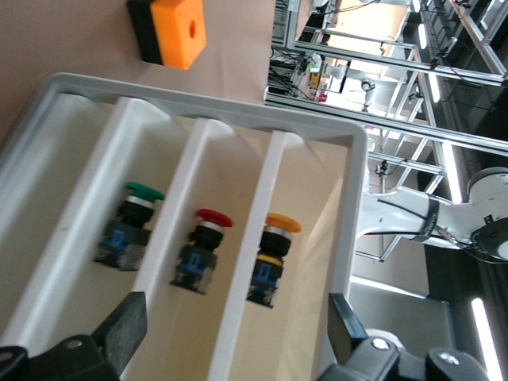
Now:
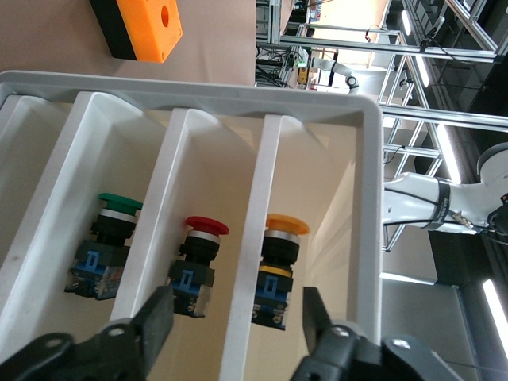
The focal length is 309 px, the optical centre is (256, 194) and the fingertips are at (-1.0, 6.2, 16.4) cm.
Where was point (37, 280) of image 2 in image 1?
[76, 249]
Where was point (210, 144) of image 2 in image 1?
[225, 149]
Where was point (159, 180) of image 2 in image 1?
[179, 177]
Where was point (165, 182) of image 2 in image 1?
[184, 179]
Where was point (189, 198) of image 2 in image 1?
[202, 193]
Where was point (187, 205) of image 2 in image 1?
[200, 198]
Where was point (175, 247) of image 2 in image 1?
[187, 233]
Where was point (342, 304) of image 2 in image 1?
[319, 297]
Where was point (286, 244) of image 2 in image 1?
[281, 239]
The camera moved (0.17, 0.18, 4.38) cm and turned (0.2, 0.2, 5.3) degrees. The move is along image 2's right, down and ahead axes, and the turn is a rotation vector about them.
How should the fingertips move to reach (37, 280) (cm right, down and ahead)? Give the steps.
In image 1: (76, 249)
Lens distortion: small
Corrected for the turn = (76, 249) rotated by (-0.2, -0.2, -5.3) degrees = (80, 267)
Parallax in x = 80 − 37 = 43 px
Pixels from centre = 80 − 256 = -176 px
Depth = (focal length × move right − pixels from centre × move ahead) ÷ parallax = (309 × 0.17 − (-176) × 4.38) ÷ 43 = (52.53 − (-770.88)) ÷ 43 = 823.41 ÷ 43 = 19.1 cm
Right of the camera ≈ -13.7 cm
Down from the camera ≈ 5.5 cm
Offset = (right, down, depth) − fingertips = (-13.7, 5.5, 19.1) − (-1.0, 6.2, 16.4) = (-12.7, -0.7, 2.7) cm
If I closed now, would that point be between the fingertips? no
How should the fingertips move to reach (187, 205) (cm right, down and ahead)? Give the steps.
In image 1: (200, 198)
Lens distortion: small, but there's too little parallax to triangulate reliably
Estimated depth ≈ 25.6 cm
Right of the camera = (x − centre x) × depth ÷ focal length = (187 − 256) × 25.6 ÷ 309 = -5.7 cm
Down from the camera = (y − centre y) × depth ÷ focal length = (205 − 194) × 25.6 ÷ 309 = 0.9 cm
Offset = (right, down, depth) − fingertips = (-5.7, 0.9, 25.6) − (-1.0, 6.2, 16.4) = (-4.7, -5.3, 9.2) cm
If I closed now, would that point be between the fingertips? no
